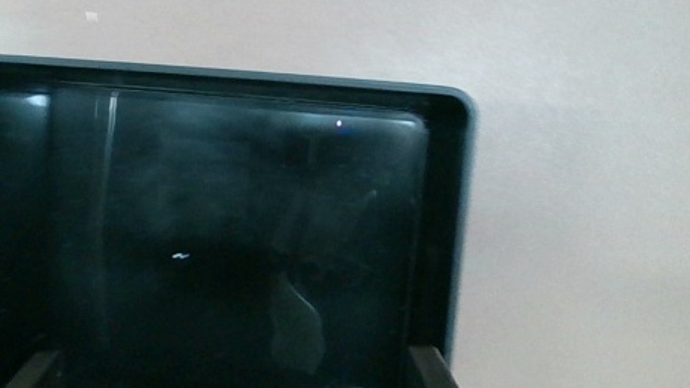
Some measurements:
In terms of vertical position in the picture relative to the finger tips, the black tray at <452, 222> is further up.
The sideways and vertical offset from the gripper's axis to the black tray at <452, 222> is 101 mm right and 7 mm up.
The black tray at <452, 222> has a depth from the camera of 291 mm.
